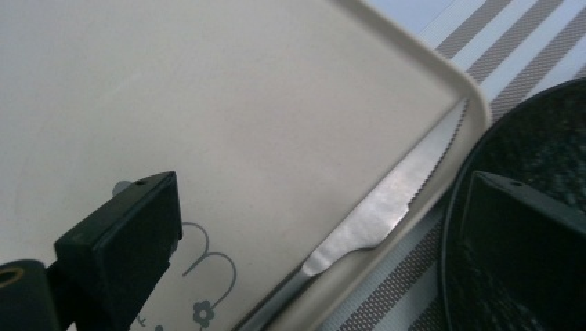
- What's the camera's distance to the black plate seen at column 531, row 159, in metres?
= 0.144
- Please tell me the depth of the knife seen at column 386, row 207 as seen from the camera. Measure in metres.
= 0.158
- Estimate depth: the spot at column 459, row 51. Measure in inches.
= 7.2
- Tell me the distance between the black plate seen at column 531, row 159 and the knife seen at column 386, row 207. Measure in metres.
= 0.072
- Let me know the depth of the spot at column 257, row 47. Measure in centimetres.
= 19.4
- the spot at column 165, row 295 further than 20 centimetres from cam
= no
